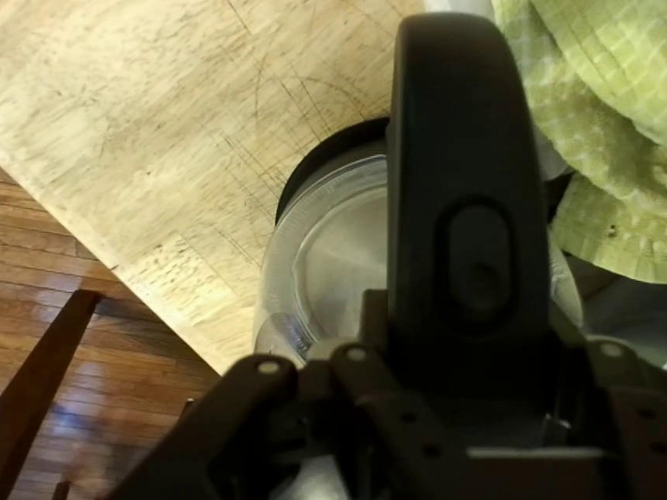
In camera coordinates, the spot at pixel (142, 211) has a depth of 0.358 m.
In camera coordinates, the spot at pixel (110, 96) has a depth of 0.322 m.
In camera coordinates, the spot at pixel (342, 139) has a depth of 0.313 m.
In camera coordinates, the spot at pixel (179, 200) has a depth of 0.353 m.
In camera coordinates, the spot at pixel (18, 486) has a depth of 1.937 m.
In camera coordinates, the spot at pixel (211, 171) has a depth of 0.342 m.
